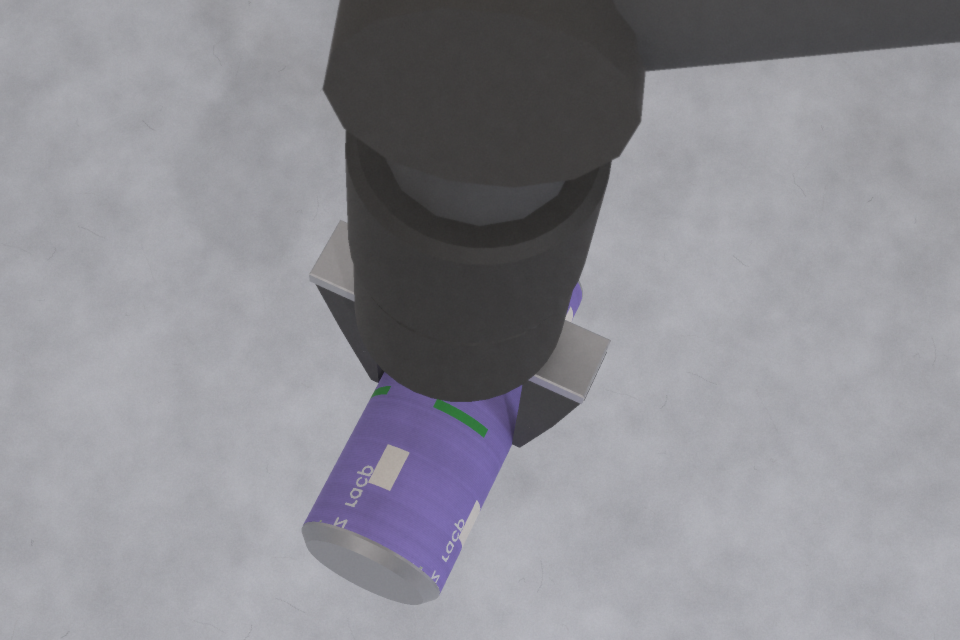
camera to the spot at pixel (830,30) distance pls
291 mm
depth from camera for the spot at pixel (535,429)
530 mm
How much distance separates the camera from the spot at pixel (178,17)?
1013 mm
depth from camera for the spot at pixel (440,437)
532 mm
